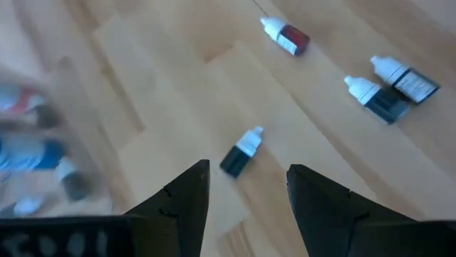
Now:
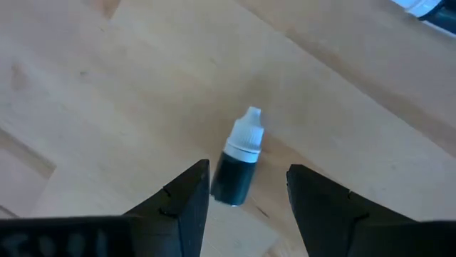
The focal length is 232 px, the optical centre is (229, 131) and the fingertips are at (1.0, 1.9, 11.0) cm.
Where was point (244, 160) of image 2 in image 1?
[245, 152]
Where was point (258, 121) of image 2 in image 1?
[260, 134]
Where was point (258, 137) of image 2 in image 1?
[257, 143]
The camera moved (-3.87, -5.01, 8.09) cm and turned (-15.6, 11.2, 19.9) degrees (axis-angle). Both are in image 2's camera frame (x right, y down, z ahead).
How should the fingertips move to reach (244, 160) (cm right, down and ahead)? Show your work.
Same point in image 1: (245, 152)
Lens distortion: small
Corrected for the turn = (245, 152) rotated by (15.6, -11.2, -19.9) degrees = (195, 90)
Disparity in y = 90 − 160 = -70 px
Pixels from centre = 90 − 131 = -41 px
Depth = (focal length × move down − pixels from centre × move ahead) / disparity = (232 × (-5.01) − (-41) × 8.09) / (-70) = (-1162.32 − (-331.69)) / (-70) = -830.63 / (-70) = 11.9 cm
Right of the camera = (x − centre x) × depth / focal length = (244 − 229) × 11.9 / 232 = 0.8 cm
Down from the camera = (y − centre y) × depth / focal length = (160 − 131) × 11.9 / 232 = 1.5 cm
Offset = (right, down, depth) − fingertips = (0.8, 1.5, 11.9) − (1.0, 1.9, 11.0) = (-0.2, -0.4, 0.9) cm
Between the fingers? maybe
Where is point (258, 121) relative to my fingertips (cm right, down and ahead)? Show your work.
Same point in image 1: (260, 134)
Lens distortion: small
Corrected for the turn = (260, 134) rotated by (15.6, -11.2, -19.9) degrees = (203, 67)
Disparity in x = 203 − 258 = -55 px
Pixels from centre = 203 − 229 = -26 px
Depth = (focal length × move right − pixels from centre × move ahead) / disparity = (232 × (-3.87) − (-26) × 8.09) / (-55) = (-897.84 − (-210.34)) / (-55) = -687.5 / (-55) = 12.5 cm
Right of the camera = (x − centre x) × depth / focal length = (258 − 229) × 12.5 / 232 = 1.6 cm
Down from the camera = (y − centre y) × depth / focal length = (121 − 131) × 12.5 / 232 = -0.5 cm
Offset = (right, down, depth) − fingertips = (1.6, -0.5, 12.5) − (1.0, 1.9, 11.0) = (0.6, -2.4, 1.5) cm
Between the fingers? no
